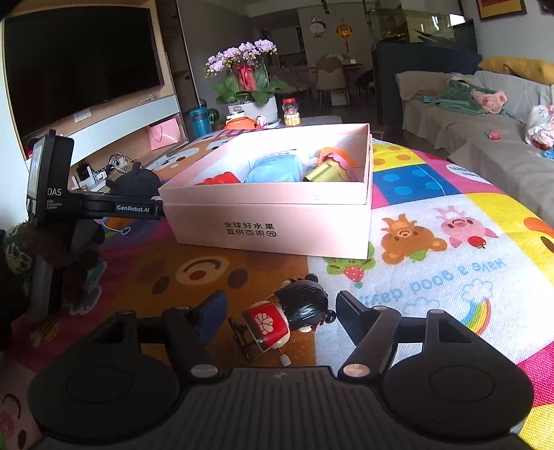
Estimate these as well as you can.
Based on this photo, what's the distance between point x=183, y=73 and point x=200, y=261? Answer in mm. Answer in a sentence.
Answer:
A string stretched from point x=183, y=73 to point x=200, y=261 would measure 2967 millimeters.
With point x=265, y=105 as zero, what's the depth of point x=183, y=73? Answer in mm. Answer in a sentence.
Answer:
Seen from the camera, point x=183, y=73 lies further off than point x=265, y=105 by about 1196 millimeters.
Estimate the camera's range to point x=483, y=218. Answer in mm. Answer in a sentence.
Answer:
From the viewpoint of this photo, point x=483, y=218 is 194 millimeters away.
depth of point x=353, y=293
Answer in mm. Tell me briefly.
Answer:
By my estimate, point x=353, y=293 is 179 millimeters from the camera.
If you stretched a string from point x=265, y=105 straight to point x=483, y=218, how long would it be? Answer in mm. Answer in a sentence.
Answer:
The vector from point x=265, y=105 to point x=483, y=218 has a length of 1172 millimeters.
